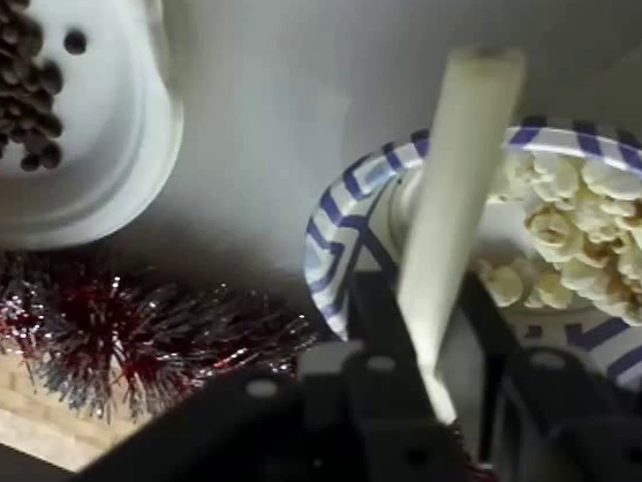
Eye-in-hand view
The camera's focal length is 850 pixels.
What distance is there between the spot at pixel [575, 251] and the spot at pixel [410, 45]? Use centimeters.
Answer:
approx. 9.1 cm
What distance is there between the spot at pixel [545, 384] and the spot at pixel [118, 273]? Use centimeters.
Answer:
approx. 28.8 cm
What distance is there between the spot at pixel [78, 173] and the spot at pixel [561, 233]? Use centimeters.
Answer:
approx. 19.1 cm
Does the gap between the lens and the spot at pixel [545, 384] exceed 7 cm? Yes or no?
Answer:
yes
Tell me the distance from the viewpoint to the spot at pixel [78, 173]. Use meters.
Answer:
approx. 0.345 m
